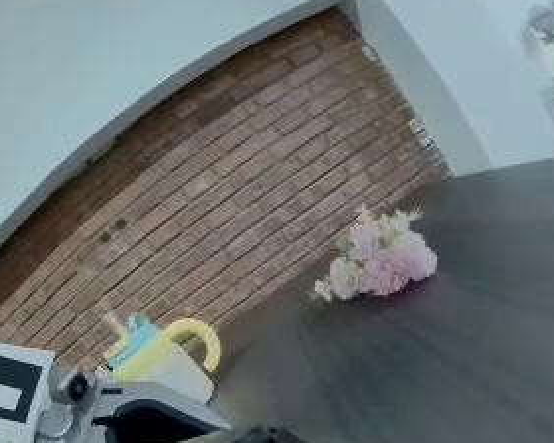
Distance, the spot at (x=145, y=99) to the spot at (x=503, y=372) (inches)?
about 38.7 in
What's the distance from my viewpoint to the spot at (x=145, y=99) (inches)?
about 33.0 in
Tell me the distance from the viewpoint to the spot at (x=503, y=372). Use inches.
about 6.6 in
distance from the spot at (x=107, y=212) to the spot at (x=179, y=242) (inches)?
about 10.2 in
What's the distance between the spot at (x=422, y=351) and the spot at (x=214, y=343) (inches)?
about 13.8 in
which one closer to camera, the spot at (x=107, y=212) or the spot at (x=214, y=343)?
the spot at (x=214, y=343)
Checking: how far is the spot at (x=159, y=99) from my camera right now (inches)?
about 34.9 in
